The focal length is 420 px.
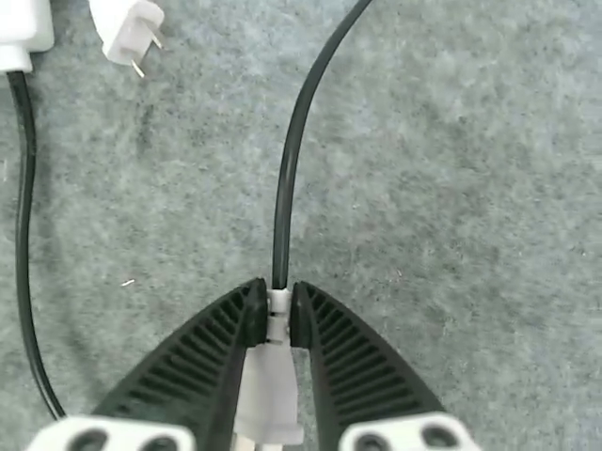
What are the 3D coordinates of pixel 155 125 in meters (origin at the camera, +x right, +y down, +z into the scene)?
(-0.058, -0.038, 0.159)

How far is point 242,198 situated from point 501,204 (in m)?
0.107

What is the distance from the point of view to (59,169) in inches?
5.99

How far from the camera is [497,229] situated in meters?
0.176

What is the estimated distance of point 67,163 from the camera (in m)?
0.153

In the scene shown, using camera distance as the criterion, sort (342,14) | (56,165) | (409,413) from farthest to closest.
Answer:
(342,14) > (56,165) > (409,413)

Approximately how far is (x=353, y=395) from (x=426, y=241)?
0.096 metres

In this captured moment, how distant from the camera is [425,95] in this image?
0.176 m

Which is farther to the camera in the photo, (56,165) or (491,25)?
(491,25)

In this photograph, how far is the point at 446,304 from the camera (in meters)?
0.170

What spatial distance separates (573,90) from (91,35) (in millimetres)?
200

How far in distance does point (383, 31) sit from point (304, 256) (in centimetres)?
9.9

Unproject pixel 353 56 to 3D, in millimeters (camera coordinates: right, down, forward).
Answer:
(18, -69, 173)

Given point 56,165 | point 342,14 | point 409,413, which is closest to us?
point 409,413

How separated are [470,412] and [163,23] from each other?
0.632 feet

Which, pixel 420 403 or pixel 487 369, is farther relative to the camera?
pixel 487 369

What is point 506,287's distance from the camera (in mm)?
174

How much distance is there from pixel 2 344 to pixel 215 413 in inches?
4.23

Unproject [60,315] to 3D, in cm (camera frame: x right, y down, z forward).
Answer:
(-8.7, 3.1, 14.8)

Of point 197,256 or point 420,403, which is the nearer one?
point 420,403

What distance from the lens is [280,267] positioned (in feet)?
0.442

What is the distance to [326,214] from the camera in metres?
0.166

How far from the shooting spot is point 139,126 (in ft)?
0.518
